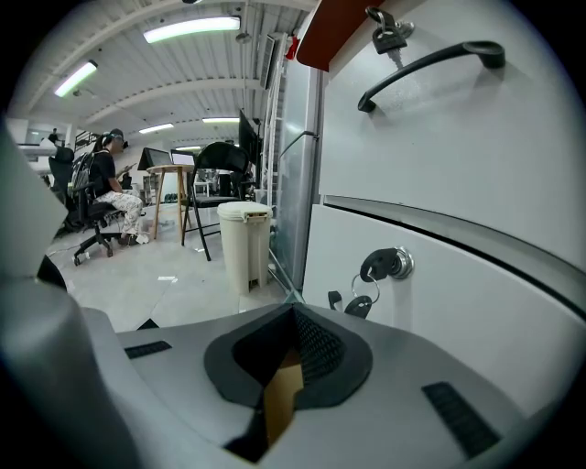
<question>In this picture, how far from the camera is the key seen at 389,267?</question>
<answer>around 6.7 centimeters</answer>
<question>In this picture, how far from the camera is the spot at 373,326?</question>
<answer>around 6.6 centimeters</answer>
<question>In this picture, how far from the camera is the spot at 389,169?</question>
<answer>around 8.6 centimeters</answer>
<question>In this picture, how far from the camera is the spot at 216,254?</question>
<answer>around 95.6 centimeters</answer>
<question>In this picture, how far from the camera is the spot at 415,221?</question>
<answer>around 7.6 centimeters</answer>
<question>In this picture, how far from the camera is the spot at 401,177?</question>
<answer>around 7.7 centimeters</answer>
